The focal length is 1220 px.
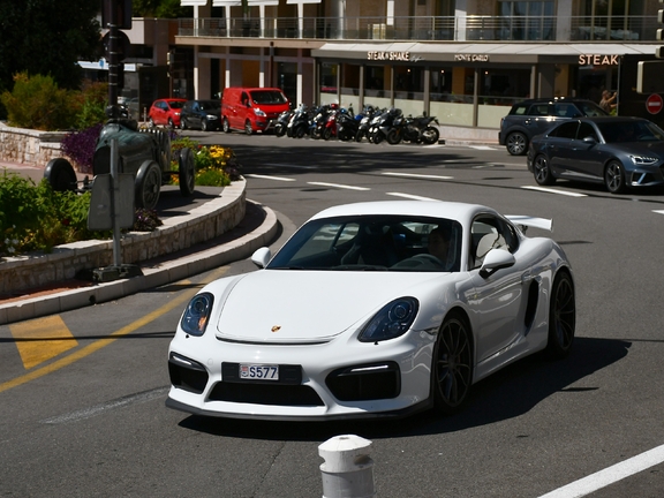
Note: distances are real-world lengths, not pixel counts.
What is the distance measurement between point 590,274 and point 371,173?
636 inches

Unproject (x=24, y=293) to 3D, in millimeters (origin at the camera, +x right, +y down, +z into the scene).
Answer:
(-3015, 436, 12007)

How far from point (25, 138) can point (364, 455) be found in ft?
78.2

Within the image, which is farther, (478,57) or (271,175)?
(478,57)

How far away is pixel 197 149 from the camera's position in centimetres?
2310

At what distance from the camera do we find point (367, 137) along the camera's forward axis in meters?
45.0

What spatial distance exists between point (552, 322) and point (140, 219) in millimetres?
6634

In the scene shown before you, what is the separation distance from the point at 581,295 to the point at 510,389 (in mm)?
4294

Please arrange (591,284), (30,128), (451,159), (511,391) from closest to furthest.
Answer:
1. (511,391)
2. (591,284)
3. (30,128)
4. (451,159)

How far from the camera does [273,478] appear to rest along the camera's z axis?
6233 millimetres

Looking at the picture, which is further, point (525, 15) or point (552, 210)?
point (525, 15)

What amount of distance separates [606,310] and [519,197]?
11709mm

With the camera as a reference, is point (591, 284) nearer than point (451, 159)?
Yes

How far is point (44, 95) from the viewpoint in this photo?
91.5ft

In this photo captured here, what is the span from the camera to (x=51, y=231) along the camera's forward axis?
504 inches

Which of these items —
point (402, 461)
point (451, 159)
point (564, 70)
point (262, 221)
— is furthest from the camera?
point (564, 70)

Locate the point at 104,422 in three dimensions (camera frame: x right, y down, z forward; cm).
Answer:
(-139, 106, 749)

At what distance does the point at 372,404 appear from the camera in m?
6.93

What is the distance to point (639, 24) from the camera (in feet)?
154

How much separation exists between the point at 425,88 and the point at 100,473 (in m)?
48.1

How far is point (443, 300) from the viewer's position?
740 cm

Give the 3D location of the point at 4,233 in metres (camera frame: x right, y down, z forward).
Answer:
(-3.29, -0.16, 12.26)

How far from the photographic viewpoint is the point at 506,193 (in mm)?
24051
